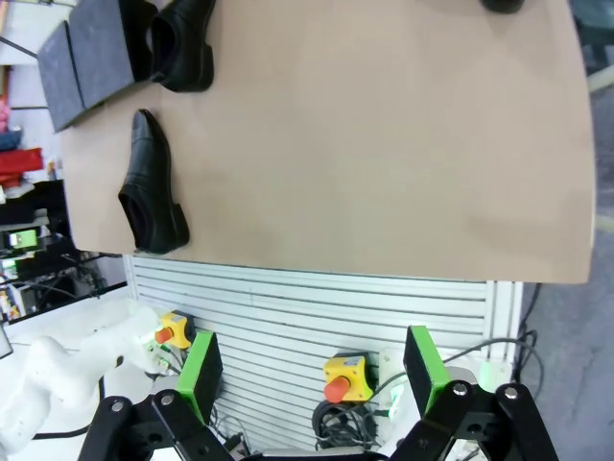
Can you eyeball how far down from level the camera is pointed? 58 deg
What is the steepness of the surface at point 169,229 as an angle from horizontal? 87 deg
